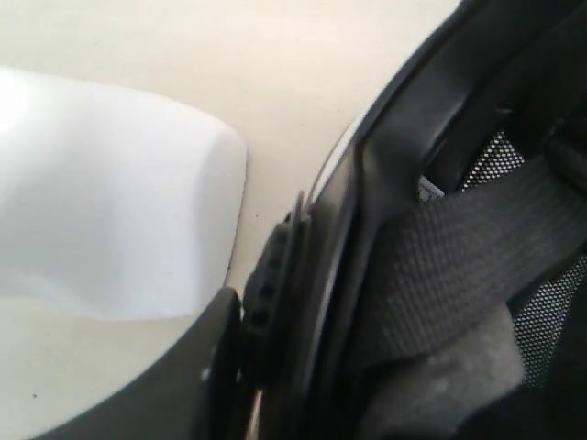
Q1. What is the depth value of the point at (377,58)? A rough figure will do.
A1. 28 cm.

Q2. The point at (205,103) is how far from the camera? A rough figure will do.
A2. 32 cm.

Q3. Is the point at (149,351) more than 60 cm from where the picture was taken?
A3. No.

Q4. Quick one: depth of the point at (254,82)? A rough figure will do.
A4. 31 cm.

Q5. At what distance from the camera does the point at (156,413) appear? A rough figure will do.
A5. 6 cm.

